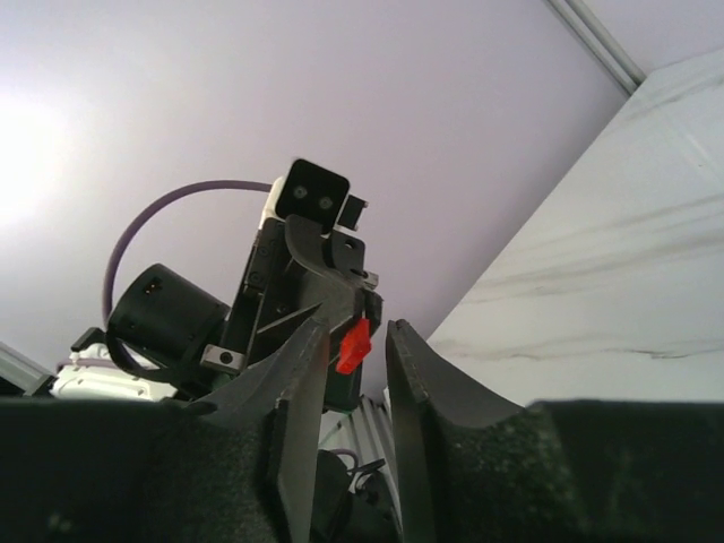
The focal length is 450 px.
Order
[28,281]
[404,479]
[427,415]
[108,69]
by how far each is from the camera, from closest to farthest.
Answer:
[427,415]
[404,479]
[108,69]
[28,281]

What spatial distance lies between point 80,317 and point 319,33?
585mm

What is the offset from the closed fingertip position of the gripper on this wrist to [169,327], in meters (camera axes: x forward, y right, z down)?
(0.129, -0.118, 0.015)

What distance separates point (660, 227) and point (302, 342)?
511mm

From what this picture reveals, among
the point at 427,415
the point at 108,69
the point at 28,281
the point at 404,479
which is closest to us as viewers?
the point at 427,415

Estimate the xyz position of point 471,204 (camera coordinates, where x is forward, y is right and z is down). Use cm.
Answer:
(76.7, 18.2, -12.1)

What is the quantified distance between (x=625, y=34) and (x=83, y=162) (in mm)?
880

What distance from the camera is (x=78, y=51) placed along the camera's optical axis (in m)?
0.628

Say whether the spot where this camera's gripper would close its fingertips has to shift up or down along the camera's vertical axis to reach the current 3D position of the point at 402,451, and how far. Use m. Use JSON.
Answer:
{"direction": "down", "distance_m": 0.024}

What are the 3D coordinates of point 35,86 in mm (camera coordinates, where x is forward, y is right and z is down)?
(631, -473, -269)

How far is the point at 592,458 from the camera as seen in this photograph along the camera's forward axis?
0.031 metres

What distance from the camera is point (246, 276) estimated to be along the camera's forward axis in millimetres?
240

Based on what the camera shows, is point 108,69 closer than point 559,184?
Yes

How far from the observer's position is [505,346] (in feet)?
1.896

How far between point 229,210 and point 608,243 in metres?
0.543

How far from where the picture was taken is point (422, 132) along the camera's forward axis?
28.61 inches

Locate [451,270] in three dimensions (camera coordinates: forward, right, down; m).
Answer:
(0.789, 0.153, -0.006)

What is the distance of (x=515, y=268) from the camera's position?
68.9 cm

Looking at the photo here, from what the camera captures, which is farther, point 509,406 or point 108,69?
point 108,69

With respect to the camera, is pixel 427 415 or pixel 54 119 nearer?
pixel 427 415

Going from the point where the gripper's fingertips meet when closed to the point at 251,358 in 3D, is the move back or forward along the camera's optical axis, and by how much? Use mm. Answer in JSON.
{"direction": "forward", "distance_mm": 59}

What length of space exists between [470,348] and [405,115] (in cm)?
38.1

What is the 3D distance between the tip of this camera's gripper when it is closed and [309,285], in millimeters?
73

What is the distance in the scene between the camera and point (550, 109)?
0.748 metres

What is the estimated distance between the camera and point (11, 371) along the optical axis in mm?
705

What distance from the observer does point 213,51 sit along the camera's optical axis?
2.144 feet

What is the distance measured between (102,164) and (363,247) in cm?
58.3
